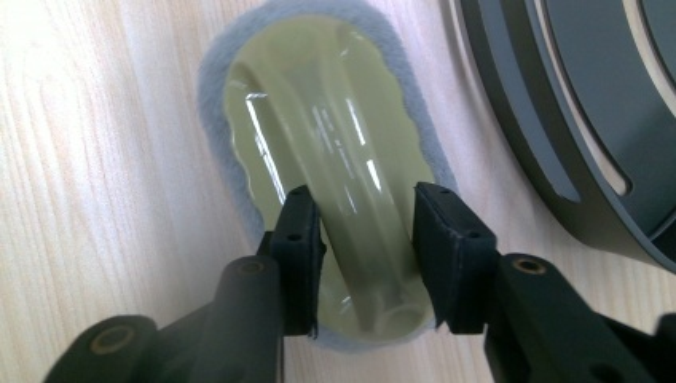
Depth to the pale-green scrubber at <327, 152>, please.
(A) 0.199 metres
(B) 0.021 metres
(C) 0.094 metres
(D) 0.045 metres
C
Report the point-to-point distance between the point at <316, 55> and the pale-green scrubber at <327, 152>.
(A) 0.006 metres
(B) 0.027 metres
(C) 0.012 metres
B
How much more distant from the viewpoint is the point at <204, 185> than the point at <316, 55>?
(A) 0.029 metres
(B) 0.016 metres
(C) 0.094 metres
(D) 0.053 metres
D
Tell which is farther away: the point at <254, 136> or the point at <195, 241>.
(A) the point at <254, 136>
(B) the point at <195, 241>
B
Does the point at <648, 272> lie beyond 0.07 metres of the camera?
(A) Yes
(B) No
A
